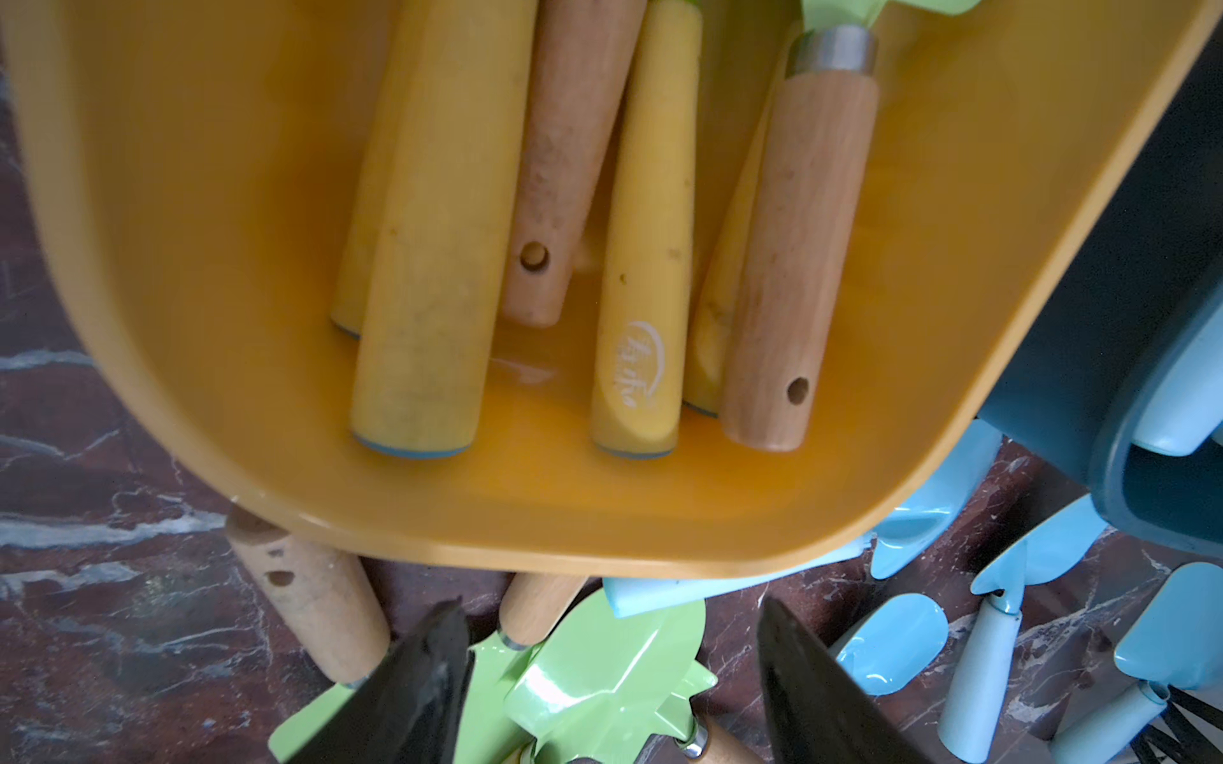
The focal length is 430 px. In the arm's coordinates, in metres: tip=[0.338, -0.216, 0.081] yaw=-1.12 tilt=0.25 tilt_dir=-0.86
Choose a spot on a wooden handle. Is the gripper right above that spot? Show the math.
Wooden handle: pixel (311, 579)
Where the gripper would land: (566, 455)
Offset right in the picture: about -0.075 m
Offset up in the picture: about -0.009 m
Picture right, in the arm's axes = (cos(yaw), sin(yaw)) = (cos(-1.12), sin(-1.12)) = (0.436, -0.900)
Picture up, in the arm's axes = (-sin(yaw), cos(yaw)) = (0.900, 0.436)
Move = offset right * picture right + offset up * picture up = -0.075 * (0.436, -0.900) + (-0.009) * (0.900, 0.436) = (-0.041, 0.064) m
Goal = tip + move = (0.338, -0.216) + (-0.041, 0.064) = (0.297, -0.152) m
Length of the move = sqrt((-0.041)^2 + 0.064^2) = 0.076 m
Lined up (within 0.02 m)? 0.076 >= 0.02, so no
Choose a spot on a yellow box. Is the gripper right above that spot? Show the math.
Yellow box: pixel (193, 109)
Where the gripper would land: (566, 455)
Offset right in the picture: about -0.058 m
Offset up in the picture: about 0.095 m
Picture right, in the arm's axes = (cos(yaw), sin(yaw)) = (cos(-1.12), sin(-1.12)) = (0.436, -0.900)
Picture up, in the arm's axes = (-sin(yaw), cos(yaw)) = (0.900, 0.436)
Move = offset right * picture right + offset up * picture up = -0.058 * (0.436, -0.900) + 0.095 * (0.900, 0.436) = (0.060, 0.094) m
Goal = tip + move = (0.338, -0.216) + (0.060, 0.094) = (0.398, -0.122) m
Length of the move = sqrt(0.060^2 + 0.094^2) = 0.112 m
Lined up (within 0.02 m)? 0.112 >= 0.02, so no
